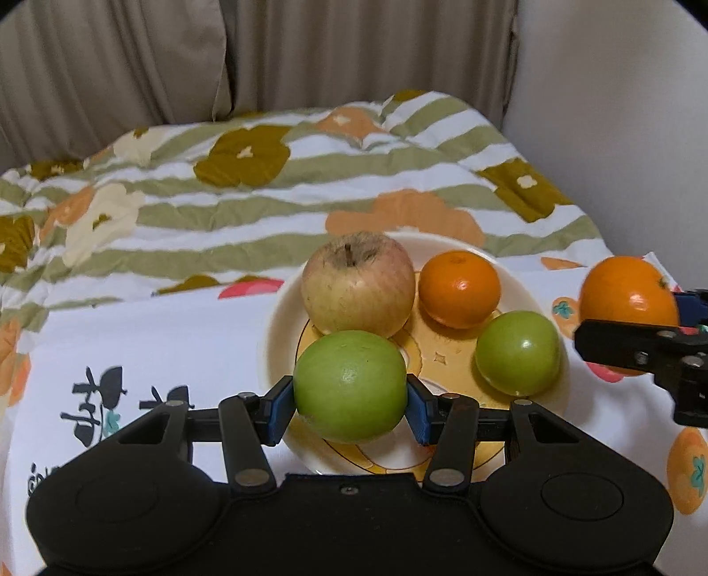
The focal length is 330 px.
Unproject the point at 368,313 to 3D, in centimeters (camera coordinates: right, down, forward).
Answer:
(1.1, 0.3, 18.2)

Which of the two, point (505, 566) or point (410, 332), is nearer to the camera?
point (505, 566)

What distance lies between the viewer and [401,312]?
0.630ft

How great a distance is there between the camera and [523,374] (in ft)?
0.561

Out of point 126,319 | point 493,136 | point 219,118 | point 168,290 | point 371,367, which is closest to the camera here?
point 371,367

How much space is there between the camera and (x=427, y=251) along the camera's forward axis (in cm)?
25.5

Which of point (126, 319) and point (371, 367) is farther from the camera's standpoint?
point (126, 319)

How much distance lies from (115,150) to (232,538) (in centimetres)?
131.4

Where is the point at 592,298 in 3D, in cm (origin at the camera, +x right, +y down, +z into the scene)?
(11.2, -0.4, 12.1)

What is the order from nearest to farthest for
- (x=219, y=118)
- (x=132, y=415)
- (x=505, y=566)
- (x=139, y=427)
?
(x=505, y=566), (x=139, y=427), (x=132, y=415), (x=219, y=118)

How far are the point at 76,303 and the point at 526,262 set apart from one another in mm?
757

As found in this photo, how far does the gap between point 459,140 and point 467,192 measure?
294 mm

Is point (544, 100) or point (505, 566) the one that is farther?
point (544, 100)

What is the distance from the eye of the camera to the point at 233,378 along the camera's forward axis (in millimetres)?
213

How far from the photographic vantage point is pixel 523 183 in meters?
0.673

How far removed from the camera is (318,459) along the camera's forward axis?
0.495 feet

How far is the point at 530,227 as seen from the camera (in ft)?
1.946

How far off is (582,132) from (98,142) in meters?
1.753

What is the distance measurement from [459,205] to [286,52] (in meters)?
0.821

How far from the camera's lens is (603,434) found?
17.9 cm

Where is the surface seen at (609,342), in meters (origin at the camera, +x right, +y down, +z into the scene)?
(0.103, 0.014, 0.100)

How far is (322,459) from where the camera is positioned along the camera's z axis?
6.07 inches

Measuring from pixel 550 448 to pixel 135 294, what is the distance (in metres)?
0.622
